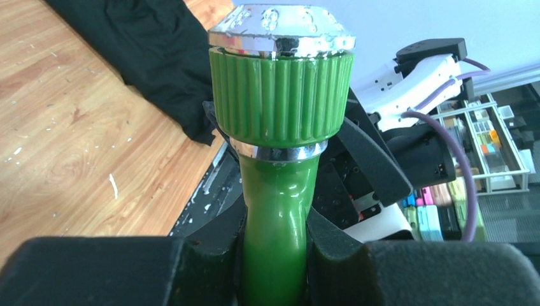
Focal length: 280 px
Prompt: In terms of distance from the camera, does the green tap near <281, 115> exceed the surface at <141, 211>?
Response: No.

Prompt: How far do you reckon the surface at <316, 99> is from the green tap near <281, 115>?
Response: 1 cm.

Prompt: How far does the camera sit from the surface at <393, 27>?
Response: 70 cm.

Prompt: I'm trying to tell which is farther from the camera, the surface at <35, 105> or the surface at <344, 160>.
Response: The surface at <35, 105>.

